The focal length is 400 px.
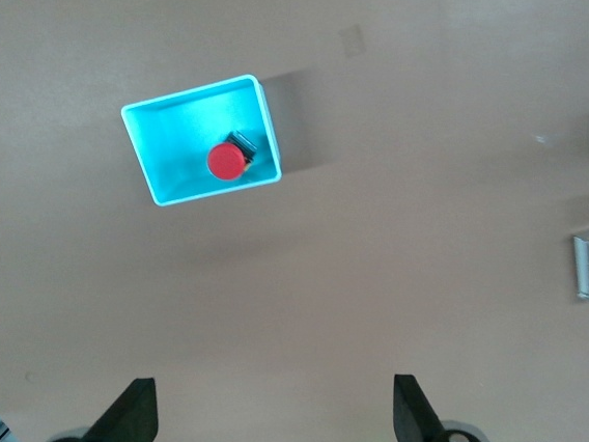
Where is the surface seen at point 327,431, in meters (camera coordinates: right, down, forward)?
(0.054, 0.345, 0.645)

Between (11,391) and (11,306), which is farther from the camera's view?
(11,391)

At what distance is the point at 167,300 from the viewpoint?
0.57m

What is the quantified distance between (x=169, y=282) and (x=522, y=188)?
0.48m

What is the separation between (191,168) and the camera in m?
0.50

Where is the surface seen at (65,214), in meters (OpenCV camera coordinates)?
(-0.304, -0.009, 0.537)

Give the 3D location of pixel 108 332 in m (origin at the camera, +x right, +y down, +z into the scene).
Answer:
(-0.280, 0.168, 0.603)

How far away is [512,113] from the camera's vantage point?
0.45m

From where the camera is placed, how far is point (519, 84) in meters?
0.44

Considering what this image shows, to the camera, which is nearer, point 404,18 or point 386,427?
point 404,18

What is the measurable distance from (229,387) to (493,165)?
495 millimetres

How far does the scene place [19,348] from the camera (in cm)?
62.5

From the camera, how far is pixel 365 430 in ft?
2.09

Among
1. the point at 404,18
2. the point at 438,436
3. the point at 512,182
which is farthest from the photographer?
the point at 512,182

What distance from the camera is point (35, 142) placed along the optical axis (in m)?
0.51

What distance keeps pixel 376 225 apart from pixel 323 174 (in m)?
0.10

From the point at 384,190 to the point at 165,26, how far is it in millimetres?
311

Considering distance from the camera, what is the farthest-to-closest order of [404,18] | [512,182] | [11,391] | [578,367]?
[11,391] > [578,367] > [512,182] > [404,18]

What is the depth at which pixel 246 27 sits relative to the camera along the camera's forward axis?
1.450ft

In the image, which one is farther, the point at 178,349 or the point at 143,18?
the point at 178,349

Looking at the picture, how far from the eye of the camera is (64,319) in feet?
1.97

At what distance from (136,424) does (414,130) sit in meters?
0.42

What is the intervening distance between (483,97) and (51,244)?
583 mm
